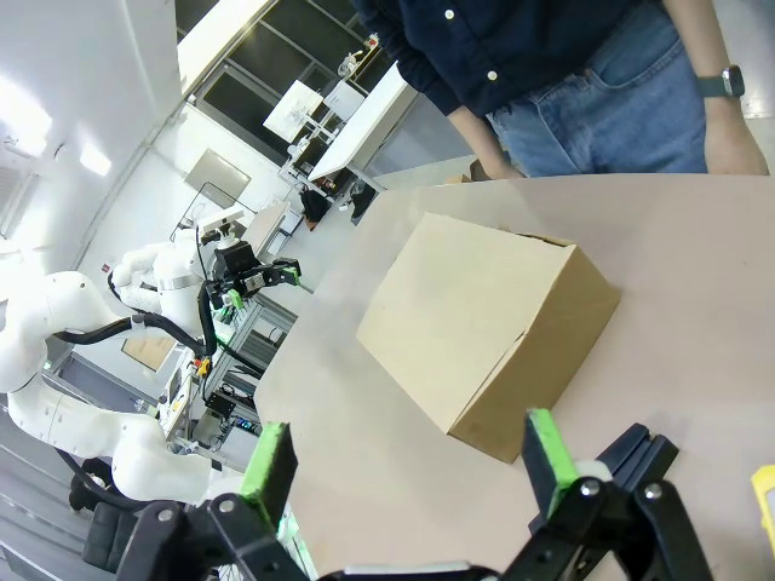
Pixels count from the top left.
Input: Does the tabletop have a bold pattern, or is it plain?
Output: The tabletop is plain, with no bold pattern on it.
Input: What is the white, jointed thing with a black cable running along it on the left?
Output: It is a robot arm.
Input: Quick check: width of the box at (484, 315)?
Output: approximately 7.1 inches
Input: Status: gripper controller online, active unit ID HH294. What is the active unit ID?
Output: The active unit ID is HH294.
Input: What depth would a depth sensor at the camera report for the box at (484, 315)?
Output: approximately 14.7 inches
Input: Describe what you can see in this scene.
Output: A closed cardboard box sits on a light tabletop, with black gripper fingers with green strips in the foreground. A person in a dark buttoned top and jeans stands at the far side of the table. To the left is a white robot arm, with desks and equipment in the bright room behind it.
